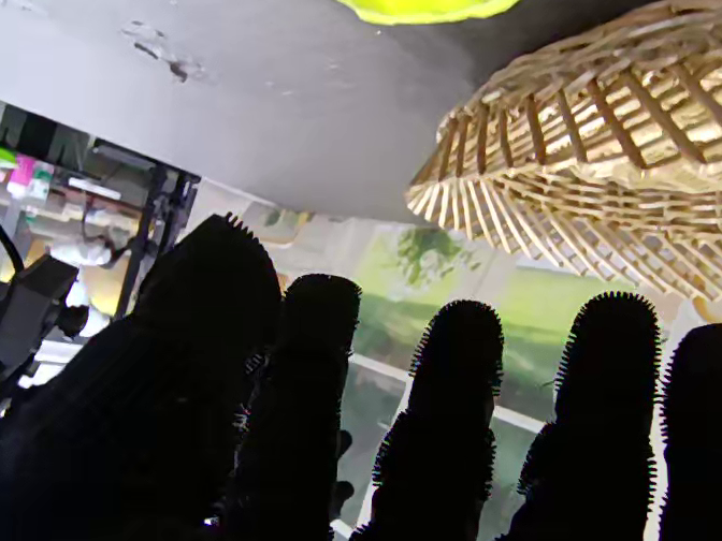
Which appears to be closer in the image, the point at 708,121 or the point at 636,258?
the point at 708,121

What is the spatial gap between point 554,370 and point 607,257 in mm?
280

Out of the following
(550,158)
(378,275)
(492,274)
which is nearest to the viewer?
(550,158)

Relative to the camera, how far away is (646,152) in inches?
6.87

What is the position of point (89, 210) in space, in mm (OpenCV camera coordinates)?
(-1163, -255, 2568)

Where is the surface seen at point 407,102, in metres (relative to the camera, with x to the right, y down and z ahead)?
(0.033, -0.117, 0.409)

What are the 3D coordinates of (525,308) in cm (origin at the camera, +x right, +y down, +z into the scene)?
(19.7, 4.6, 69.3)

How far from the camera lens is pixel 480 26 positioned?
10.83 inches

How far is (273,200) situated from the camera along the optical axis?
1074mm

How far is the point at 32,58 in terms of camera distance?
59.5 centimetres

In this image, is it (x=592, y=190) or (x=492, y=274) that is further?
(x=492, y=274)

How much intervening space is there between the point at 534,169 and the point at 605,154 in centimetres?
2.5

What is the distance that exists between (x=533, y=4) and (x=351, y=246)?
71.6 centimetres

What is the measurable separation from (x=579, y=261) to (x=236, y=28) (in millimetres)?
270

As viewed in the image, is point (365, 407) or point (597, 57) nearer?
point (597, 57)

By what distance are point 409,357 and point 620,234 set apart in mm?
447

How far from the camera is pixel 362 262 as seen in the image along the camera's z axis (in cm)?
92.3

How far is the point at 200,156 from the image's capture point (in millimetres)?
880

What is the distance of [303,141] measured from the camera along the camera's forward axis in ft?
1.993

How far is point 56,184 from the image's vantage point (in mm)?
2510

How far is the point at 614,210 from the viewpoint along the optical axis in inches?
14.88

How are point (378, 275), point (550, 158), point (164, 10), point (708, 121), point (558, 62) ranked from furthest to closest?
point (378, 275)
point (164, 10)
point (558, 62)
point (550, 158)
point (708, 121)

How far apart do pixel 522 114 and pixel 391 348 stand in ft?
1.997
